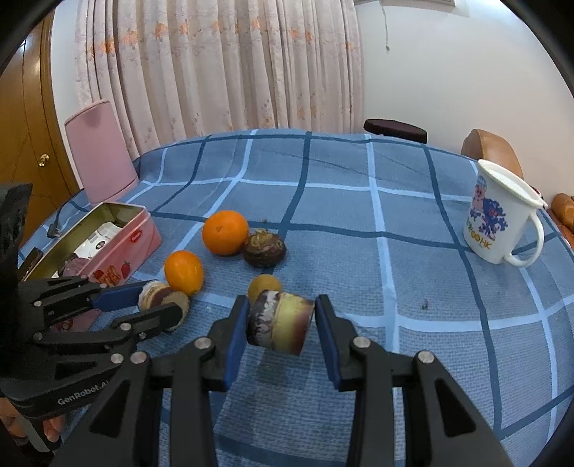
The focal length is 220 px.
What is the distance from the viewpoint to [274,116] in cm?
131.4

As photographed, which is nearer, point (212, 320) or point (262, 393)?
point (262, 393)

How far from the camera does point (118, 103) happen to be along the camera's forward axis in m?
0.641

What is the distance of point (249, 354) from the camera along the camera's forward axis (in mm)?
137

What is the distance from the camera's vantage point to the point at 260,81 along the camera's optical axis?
1.088m

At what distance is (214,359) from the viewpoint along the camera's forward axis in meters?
0.070

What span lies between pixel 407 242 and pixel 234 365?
0.670ft

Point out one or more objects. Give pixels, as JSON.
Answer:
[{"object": "white printed mug", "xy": [500, 223]}]

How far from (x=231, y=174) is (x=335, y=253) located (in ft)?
0.787

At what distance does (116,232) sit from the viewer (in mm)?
270

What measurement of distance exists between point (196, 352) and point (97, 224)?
0.332m

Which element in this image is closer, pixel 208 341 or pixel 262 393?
pixel 208 341

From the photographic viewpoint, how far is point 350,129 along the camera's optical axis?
2.017 meters

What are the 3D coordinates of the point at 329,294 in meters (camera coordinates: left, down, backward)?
(-0.038, 0.038, -0.166)

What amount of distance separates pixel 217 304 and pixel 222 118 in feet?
4.136

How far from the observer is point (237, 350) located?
8.3cm

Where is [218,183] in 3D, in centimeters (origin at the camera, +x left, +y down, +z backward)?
(10.1, -10.4, -34.1)

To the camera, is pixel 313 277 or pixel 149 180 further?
pixel 149 180
